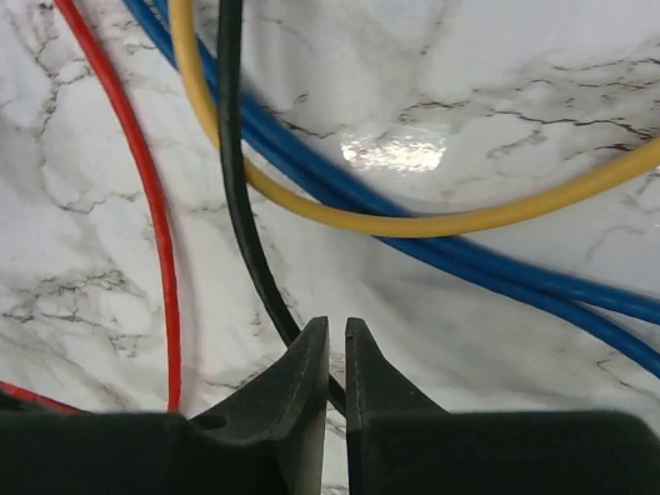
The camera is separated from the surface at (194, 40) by 141 mm.
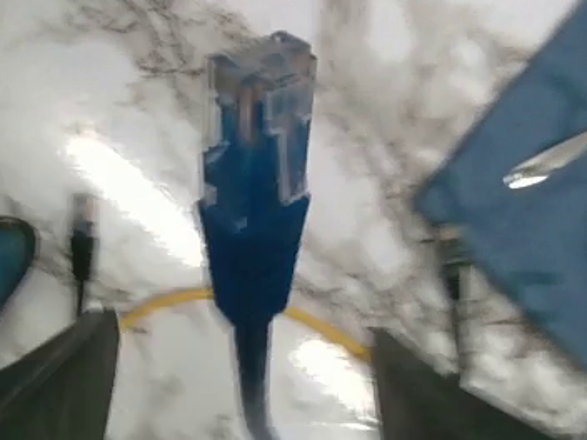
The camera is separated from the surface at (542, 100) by 399 mm.
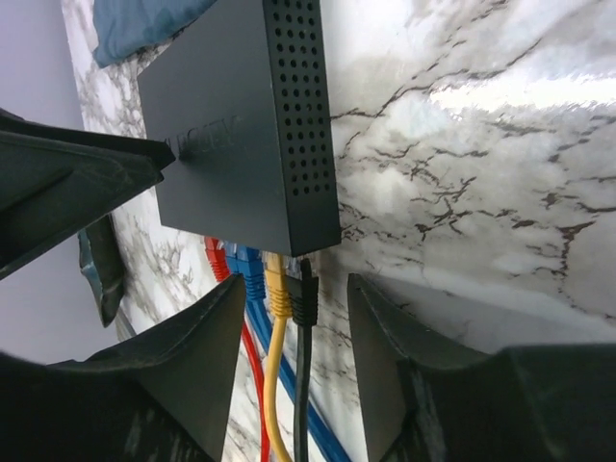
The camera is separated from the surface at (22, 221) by 161 mm.
